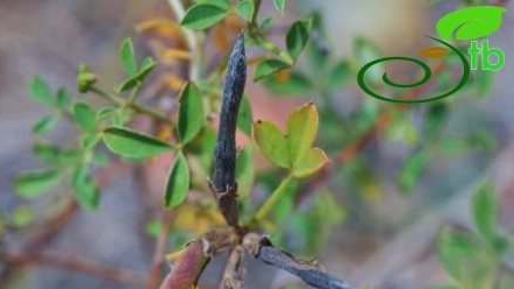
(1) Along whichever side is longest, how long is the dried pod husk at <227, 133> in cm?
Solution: 2.6
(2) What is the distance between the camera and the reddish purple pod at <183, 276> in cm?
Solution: 18.1
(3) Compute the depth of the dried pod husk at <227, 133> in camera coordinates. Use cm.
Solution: 17.9
